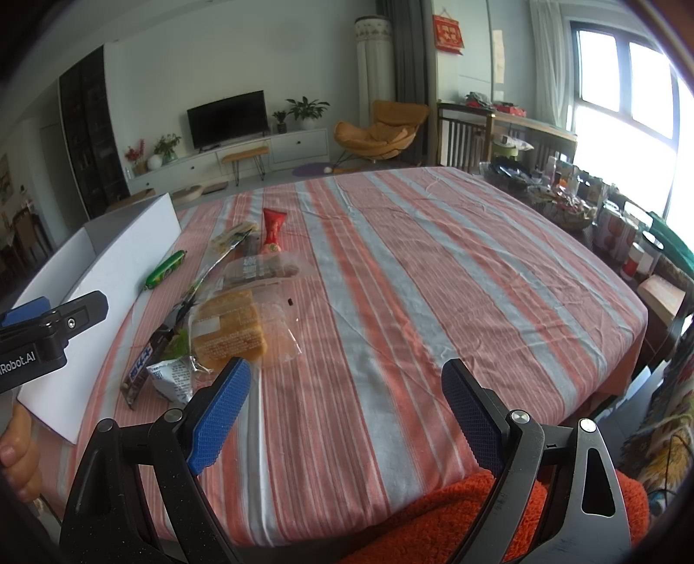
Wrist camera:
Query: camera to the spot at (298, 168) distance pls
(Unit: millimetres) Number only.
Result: 2646
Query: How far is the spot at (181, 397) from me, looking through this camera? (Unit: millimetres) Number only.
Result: 199
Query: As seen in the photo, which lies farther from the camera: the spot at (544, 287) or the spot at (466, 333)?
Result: spot at (544, 287)
